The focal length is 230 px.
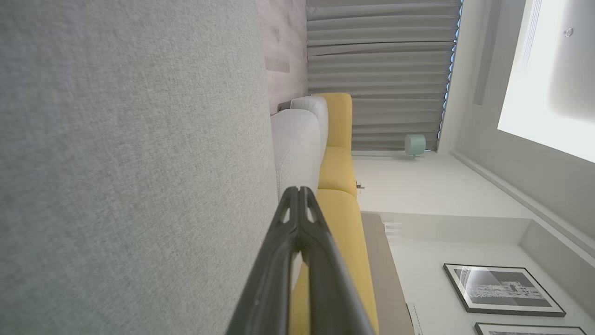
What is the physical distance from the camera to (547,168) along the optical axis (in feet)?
6.29

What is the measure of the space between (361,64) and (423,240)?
2.56m

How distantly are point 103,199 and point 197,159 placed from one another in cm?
7.5

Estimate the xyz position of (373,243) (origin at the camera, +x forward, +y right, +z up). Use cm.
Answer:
(165.9, 55.5, -48.1)

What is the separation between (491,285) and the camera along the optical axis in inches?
59.83

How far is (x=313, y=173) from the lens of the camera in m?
1.14

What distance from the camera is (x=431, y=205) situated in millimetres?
2095

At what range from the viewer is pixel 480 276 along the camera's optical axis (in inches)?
63.10

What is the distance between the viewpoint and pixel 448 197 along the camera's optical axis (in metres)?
2.23

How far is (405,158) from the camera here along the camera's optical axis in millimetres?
3362

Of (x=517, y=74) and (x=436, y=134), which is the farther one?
(x=436, y=134)

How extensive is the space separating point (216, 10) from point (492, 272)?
2.26 metres

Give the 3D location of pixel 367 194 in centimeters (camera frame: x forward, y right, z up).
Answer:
(235.7, 73.3, -17.9)

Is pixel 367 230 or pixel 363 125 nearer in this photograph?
pixel 367 230

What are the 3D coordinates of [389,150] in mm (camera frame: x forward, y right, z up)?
(3739, 1527, 438)

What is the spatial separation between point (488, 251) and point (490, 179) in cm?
105.3

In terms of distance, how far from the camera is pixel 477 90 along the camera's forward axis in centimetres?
298.6

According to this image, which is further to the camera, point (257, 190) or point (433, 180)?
point (433, 180)

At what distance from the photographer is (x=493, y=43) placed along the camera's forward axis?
2.64 m

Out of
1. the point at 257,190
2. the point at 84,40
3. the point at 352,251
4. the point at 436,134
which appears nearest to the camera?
the point at 84,40

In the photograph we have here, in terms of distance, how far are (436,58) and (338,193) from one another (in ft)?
9.16

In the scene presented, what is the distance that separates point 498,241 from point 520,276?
16.66 inches

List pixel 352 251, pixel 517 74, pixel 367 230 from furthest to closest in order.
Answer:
pixel 517 74 → pixel 367 230 → pixel 352 251
